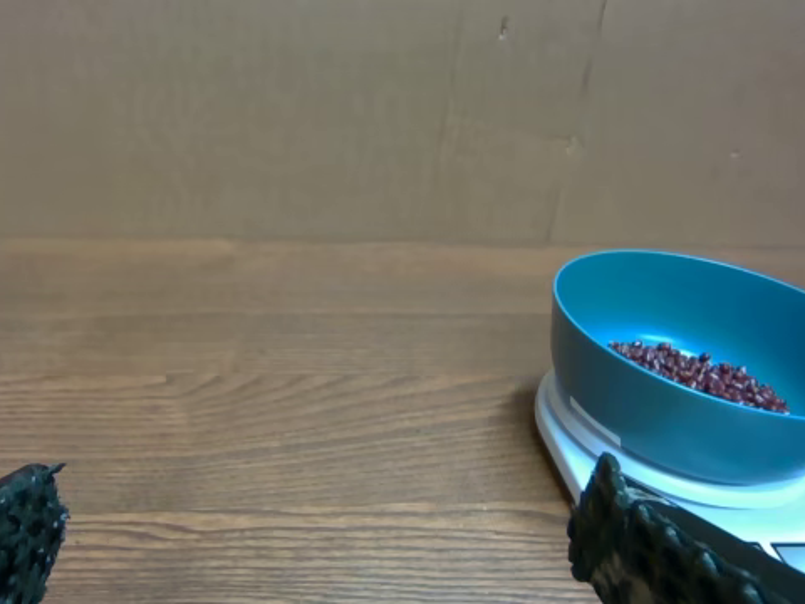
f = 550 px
Robot hand: nearer to the scale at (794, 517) or to the bowl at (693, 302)?
Answer:
The scale.
